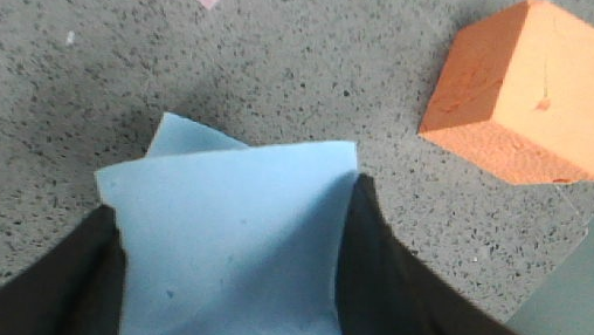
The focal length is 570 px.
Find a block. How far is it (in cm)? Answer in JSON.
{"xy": [522, 104], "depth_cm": 23.9}
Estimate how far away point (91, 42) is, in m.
0.266
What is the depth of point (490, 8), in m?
0.314
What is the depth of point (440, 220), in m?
0.291
